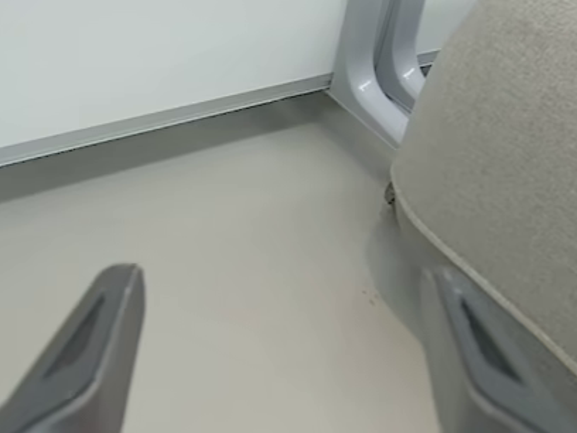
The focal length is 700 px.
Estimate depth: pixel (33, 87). roughly 59.4 centimetres
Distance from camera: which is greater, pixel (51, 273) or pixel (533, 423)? pixel (51, 273)
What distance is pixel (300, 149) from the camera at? roughly 81.0 centimetres
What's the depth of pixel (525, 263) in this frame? roughly 49.0 centimetres
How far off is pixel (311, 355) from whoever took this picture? roughly 59.4 centimetres
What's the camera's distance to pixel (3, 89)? roughly 57.8 centimetres
